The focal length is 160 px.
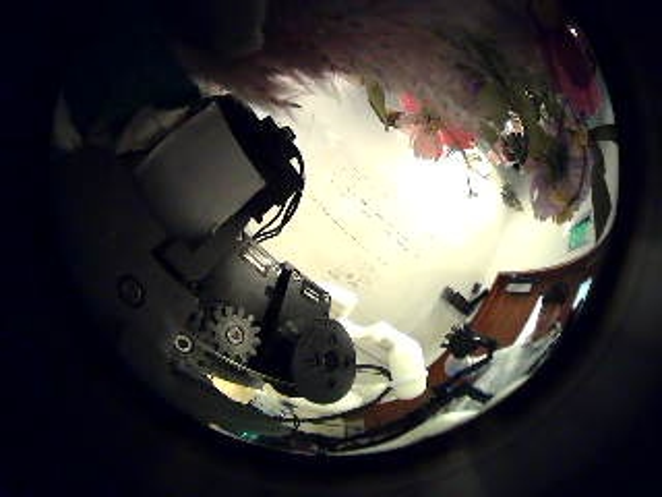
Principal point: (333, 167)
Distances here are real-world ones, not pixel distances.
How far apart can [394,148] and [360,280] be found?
3.893 ft

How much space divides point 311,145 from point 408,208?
1044mm

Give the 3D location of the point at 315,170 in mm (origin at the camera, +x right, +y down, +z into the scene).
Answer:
(-160, 24, 1388)

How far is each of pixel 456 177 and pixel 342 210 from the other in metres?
1.18

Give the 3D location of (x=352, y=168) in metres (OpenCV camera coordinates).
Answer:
(0.170, 0.006, 1.377)

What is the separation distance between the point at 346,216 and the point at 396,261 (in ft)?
1.75

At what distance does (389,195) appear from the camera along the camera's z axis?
49.52 inches

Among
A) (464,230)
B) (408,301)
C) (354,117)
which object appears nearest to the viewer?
(408,301)

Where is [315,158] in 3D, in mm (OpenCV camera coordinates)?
(-166, -90, 1441)

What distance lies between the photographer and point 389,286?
958 millimetres

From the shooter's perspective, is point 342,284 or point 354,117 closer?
point 342,284

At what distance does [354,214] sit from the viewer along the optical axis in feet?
3.98

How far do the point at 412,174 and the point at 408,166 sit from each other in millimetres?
87

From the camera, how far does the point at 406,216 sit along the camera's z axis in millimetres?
1179

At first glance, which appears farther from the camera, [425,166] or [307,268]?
[425,166]

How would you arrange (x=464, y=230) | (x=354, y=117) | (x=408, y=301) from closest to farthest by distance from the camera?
(x=408, y=301), (x=464, y=230), (x=354, y=117)

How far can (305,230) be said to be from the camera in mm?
1173

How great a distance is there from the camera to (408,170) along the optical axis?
1343 mm

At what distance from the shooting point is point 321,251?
1.10m

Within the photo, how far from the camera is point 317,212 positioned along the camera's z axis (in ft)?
4.05

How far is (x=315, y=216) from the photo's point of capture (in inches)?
47.98

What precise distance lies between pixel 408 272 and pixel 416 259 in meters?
0.12

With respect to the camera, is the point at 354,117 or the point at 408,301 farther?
the point at 354,117
